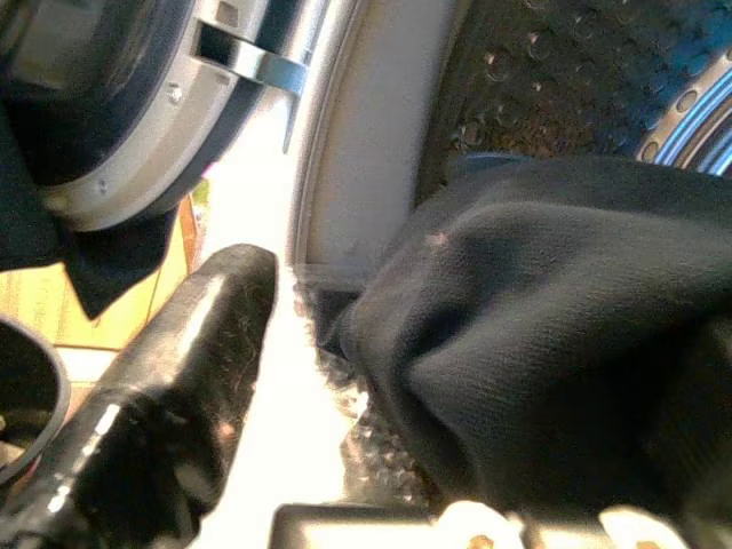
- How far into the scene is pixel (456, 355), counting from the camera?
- 78 mm
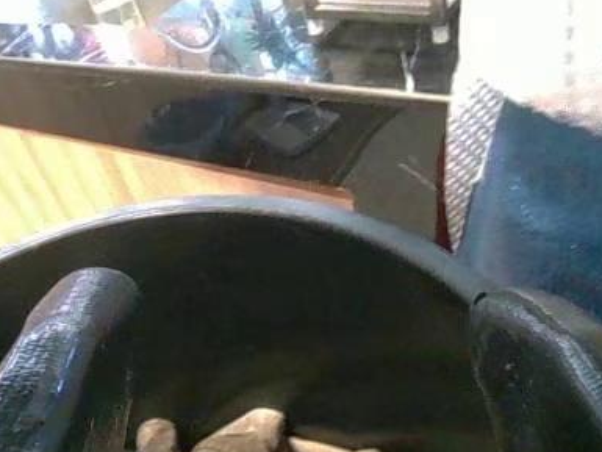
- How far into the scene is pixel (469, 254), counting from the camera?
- 385 mm
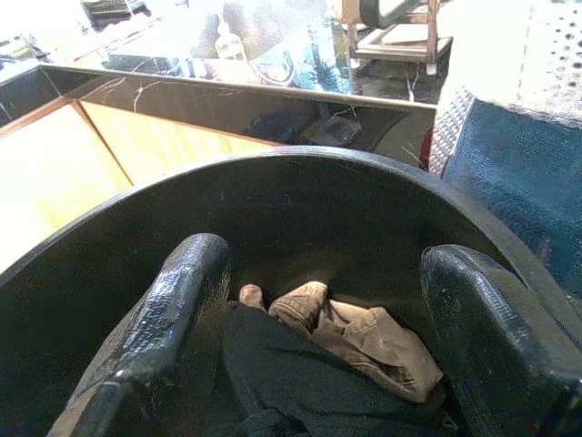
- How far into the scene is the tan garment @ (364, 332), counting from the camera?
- 278 mm
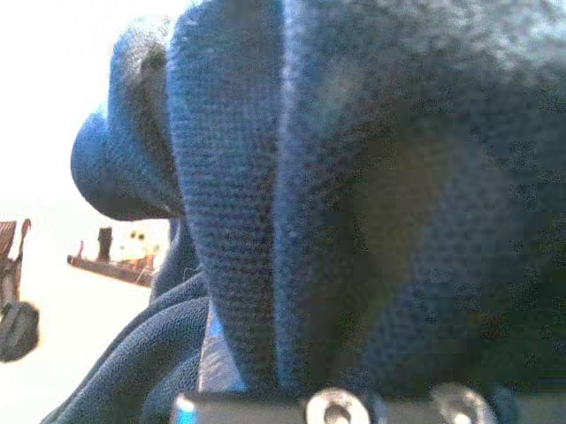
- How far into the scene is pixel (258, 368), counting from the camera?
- 62 mm
